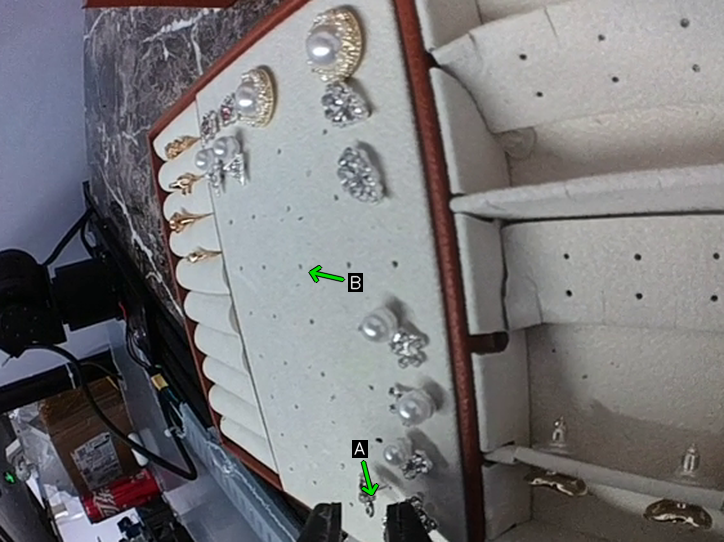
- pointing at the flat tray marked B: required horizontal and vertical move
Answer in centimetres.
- 1.2 centimeters left; 4.8 centimeters up
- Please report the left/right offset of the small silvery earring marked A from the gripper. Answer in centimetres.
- 0.2 centimeters right
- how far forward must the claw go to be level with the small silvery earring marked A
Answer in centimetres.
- 1.0 centimeters
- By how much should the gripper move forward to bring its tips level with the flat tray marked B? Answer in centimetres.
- 3.4 centimeters
